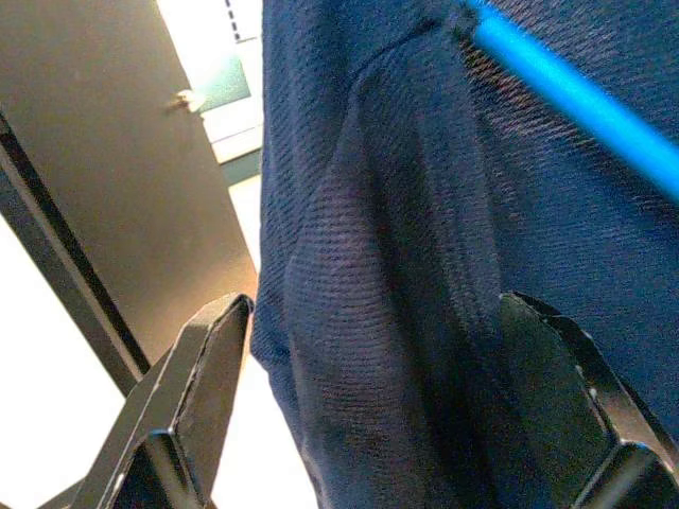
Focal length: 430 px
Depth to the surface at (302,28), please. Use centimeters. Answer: 8.2
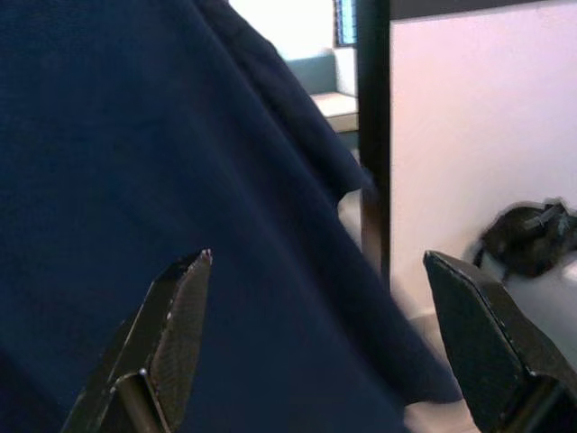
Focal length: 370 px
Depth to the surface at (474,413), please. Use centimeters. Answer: 8.6
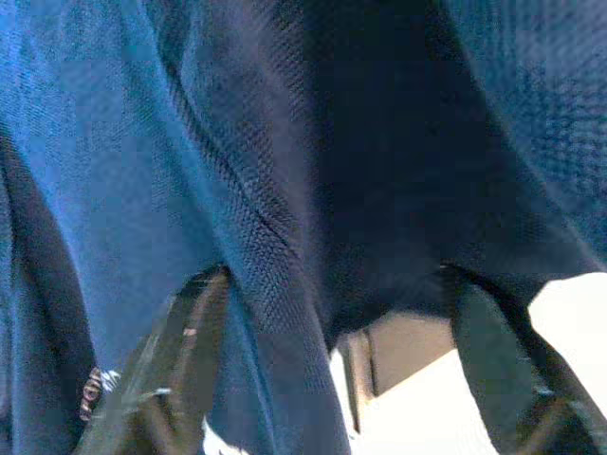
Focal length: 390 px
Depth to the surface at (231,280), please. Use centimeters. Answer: 9.7
